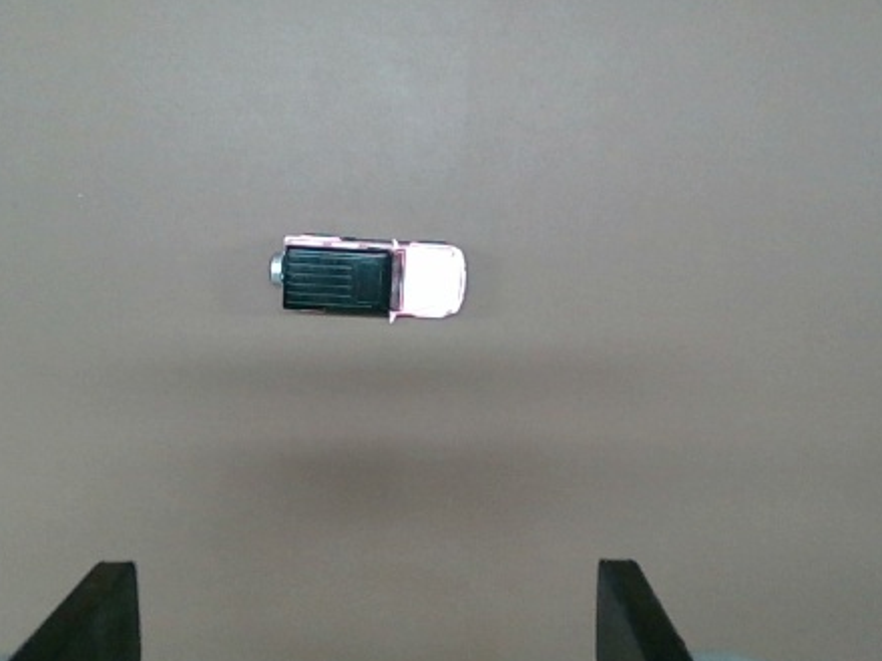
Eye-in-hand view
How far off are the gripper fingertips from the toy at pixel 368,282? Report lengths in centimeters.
35.6 cm
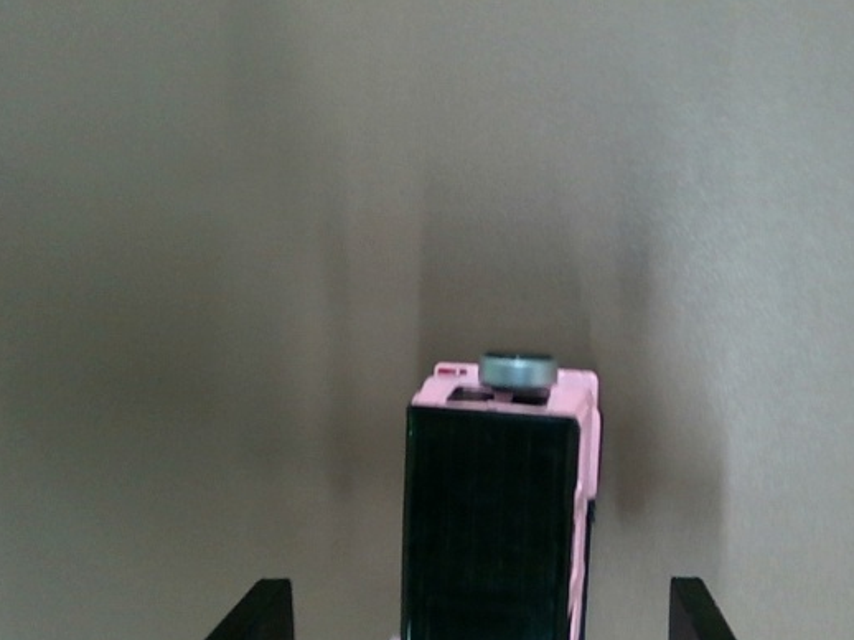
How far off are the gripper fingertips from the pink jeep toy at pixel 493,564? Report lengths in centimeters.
2.6 cm
